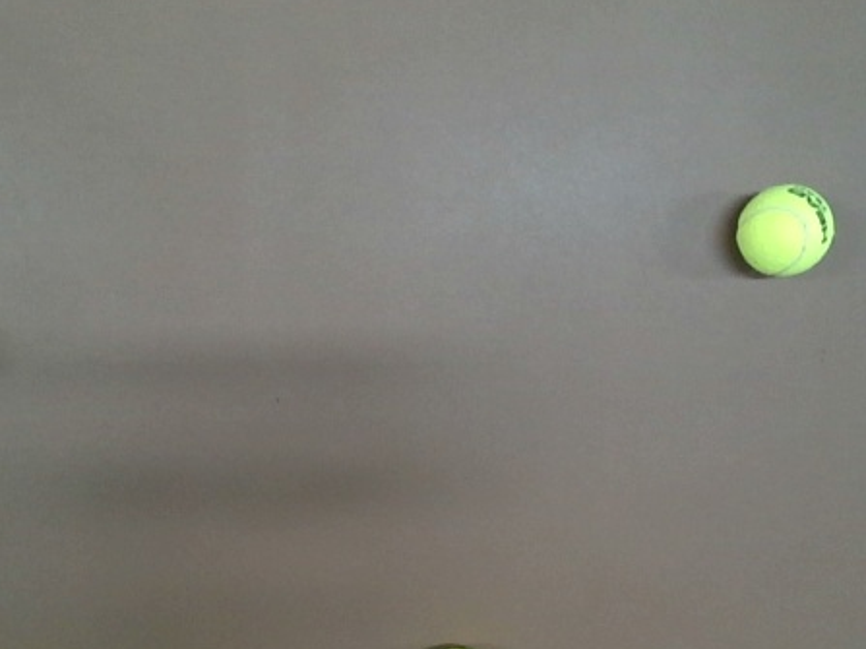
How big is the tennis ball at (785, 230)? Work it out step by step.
Physical span ≈ 6.6 cm
Endpoints: (785, 185), (785, 276)
Apparent span = 276 − 185 = 91 px
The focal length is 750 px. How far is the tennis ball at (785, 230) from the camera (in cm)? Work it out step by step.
Distance from the camera = focal length × physical span ÷ apparent span = 750 × 6.6 ÷ 91 = 54.4 cm
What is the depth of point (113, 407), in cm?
61.8
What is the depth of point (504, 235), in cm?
59.0
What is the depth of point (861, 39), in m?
0.56
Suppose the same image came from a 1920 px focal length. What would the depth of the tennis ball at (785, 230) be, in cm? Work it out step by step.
Distance from the camera = focal length × physical span ÷ apparent span = 1920 × 6.6 ÷ 91 = 139.3 cm
